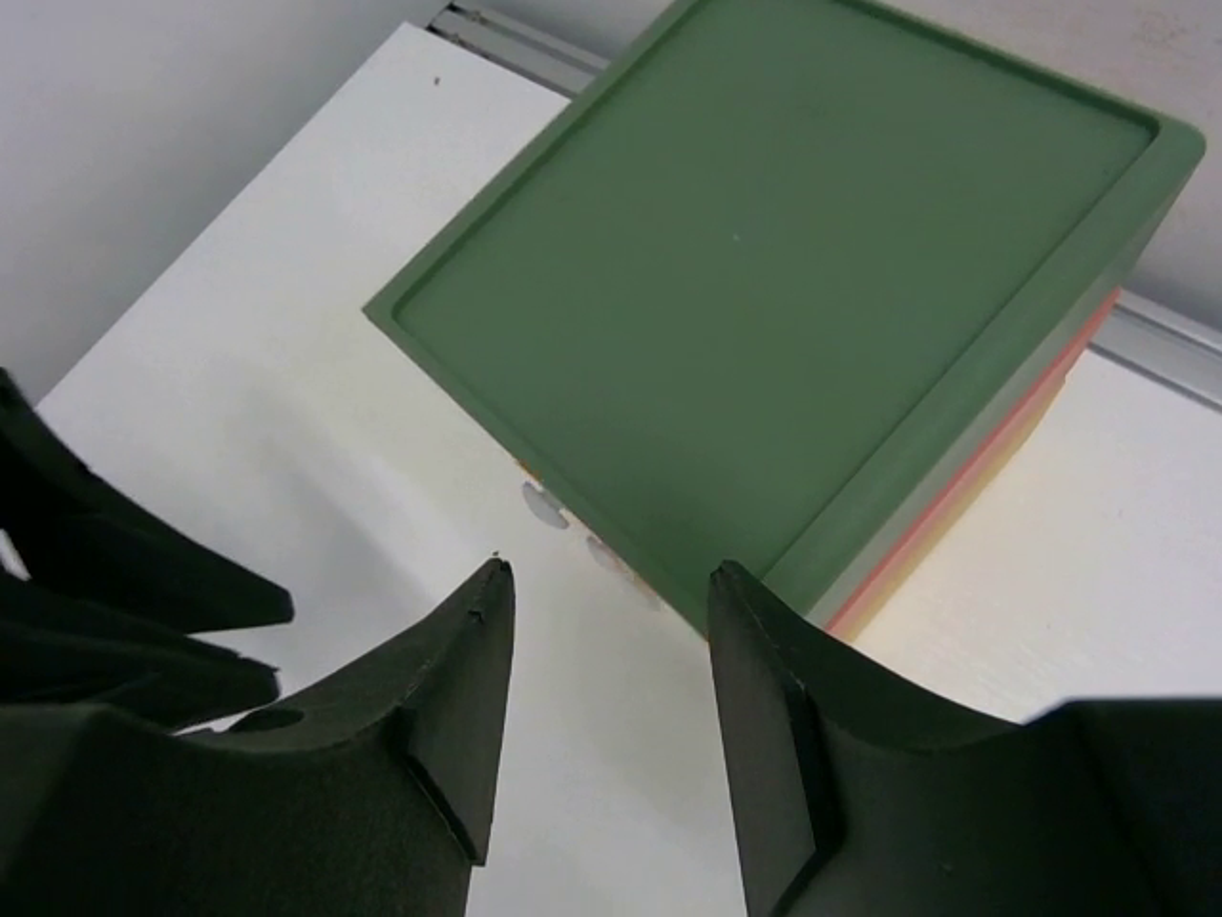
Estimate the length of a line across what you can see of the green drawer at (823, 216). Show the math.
Physical span ≈ 19.6 cm
Endpoints: (562, 499), (980, 48)
Span in pixels = √((980 − 562)² + (499 − 48)²) = 615 px
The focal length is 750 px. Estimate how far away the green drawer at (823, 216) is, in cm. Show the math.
Distance = focal length × physical span / span in pixels = 750 × 19.6 / 615 = 23.9 cm
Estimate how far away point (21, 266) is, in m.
0.637
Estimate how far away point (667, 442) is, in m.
0.221
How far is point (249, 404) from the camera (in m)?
0.564
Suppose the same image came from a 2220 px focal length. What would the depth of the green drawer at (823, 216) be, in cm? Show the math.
Distance = focal length × physical span / span in pixels = 2220 × 19.6 / 615 = 70.8 cm
